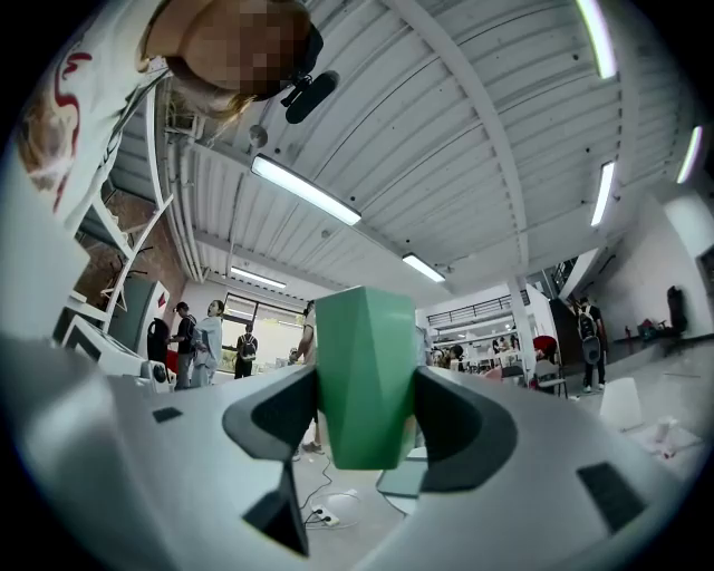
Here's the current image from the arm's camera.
Operator: Which is the far one, the point at 430,293 or the point at 327,161?
(A) the point at 327,161
(B) the point at 430,293
Robot: B
Operator: Is the point at 351,273 farther from the camera than the point at 426,152, or is it the other way around?
(A) the point at 426,152
(B) the point at 351,273
Robot: B
Operator: Work out which of the point at 374,148 and the point at 345,278 is closer to the camera.
(A) the point at 345,278
(B) the point at 374,148
Robot: B
Operator: Need depth of the point at 205,271 from the camera.
(A) 8.18 meters
(B) 3.73 meters
(C) 17.94 meters
(D) 39.36 meters
Robot: B
Operator: Report the point-to-point distance between the point at 351,273 and the point at 430,293.
(A) 3.39 meters
(B) 2.37 meters
Robot: B
Operator: Please compute the straight-line distance between the point at 345,278 and the point at 205,271.
(A) 3.98 meters
(B) 7.04 meters
Robot: A
Operator: How far is the point at 426,152 to the point at 327,161?
(A) 1.56 meters
(B) 3.44 meters
(C) 2.32 meters
(D) 1.05 meters
Robot: D
